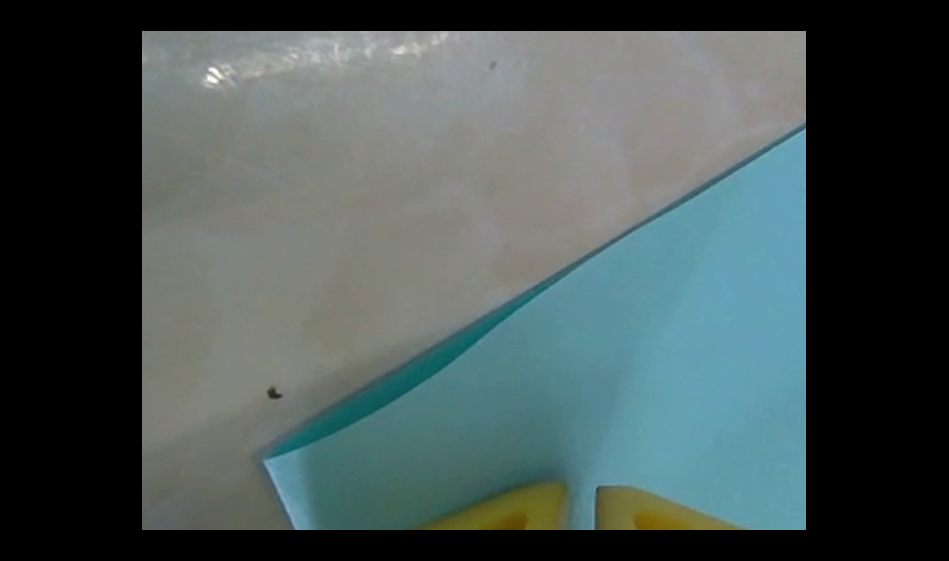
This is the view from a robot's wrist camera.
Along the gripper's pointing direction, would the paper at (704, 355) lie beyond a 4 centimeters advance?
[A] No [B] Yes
[A]

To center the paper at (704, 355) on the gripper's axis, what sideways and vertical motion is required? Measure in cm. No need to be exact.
2 centimeters to the right; 1 centimeter up

